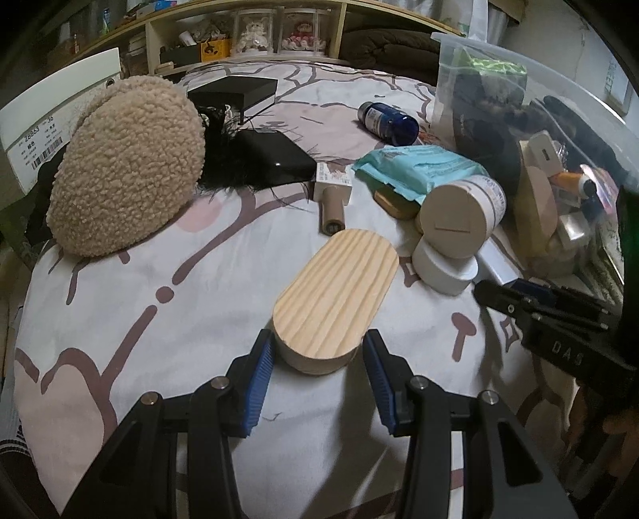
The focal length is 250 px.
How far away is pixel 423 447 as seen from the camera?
0.048 metres

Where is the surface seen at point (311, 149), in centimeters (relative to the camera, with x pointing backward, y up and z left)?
(-24.4, 13.5, 0.6)

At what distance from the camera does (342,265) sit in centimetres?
12.8

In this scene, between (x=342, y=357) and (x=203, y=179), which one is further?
(x=203, y=179)

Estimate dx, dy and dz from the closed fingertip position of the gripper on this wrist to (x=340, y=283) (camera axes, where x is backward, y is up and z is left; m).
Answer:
(0.010, 0.030, -0.012)

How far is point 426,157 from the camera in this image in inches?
8.11

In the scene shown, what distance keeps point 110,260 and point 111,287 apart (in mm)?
23

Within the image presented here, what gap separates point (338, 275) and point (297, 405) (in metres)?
0.068

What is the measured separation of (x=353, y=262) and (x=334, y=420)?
82 mm

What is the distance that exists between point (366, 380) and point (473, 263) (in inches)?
4.55

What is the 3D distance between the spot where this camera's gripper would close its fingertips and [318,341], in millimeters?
31

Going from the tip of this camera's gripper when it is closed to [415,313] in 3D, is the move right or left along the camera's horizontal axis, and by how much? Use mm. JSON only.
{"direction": "right", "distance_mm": 61}

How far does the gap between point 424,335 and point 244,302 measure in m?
0.108

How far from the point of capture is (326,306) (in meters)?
0.111

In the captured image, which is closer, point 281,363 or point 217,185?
point 281,363

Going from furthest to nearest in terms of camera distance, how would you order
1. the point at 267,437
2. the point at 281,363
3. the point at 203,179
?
1. the point at 203,179
2. the point at 281,363
3. the point at 267,437

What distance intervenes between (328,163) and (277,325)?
18.6cm

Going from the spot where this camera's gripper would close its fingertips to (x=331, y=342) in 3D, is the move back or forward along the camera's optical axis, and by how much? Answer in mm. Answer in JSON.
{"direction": "back", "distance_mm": 30}

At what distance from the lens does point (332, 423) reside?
0.101 m

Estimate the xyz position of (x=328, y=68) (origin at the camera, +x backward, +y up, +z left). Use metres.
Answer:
(-0.499, 0.560, -0.032)

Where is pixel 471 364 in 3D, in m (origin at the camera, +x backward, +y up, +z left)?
(-0.125, -0.058, -0.098)

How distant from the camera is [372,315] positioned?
0.111 meters

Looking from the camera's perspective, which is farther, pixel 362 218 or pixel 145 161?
pixel 362 218

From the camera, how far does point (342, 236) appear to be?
5.69 inches

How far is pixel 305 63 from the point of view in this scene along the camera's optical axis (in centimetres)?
48.5

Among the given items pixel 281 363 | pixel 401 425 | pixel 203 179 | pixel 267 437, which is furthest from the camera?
pixel 203 179

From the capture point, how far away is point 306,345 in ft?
0.324
